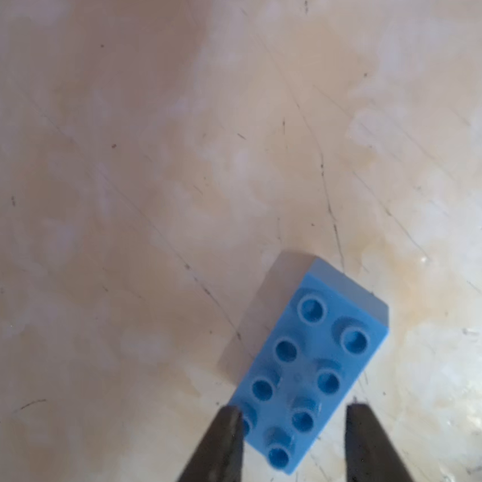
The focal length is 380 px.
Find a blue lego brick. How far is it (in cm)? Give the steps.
Position in the image: (324, 341)
Endpoints: (266, 341), (345, 396)
Size in the image = sqrt((345 - 266)^2 + (396 - 341)^2) = 96 px
Actual size ≈ 3.0 cm
Depth = focal length * actual size / size in the image = 380 * 3.0 / 96 = 11.9 cm
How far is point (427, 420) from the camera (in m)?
0.14
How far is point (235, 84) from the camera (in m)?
0.14
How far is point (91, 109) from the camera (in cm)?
15.8
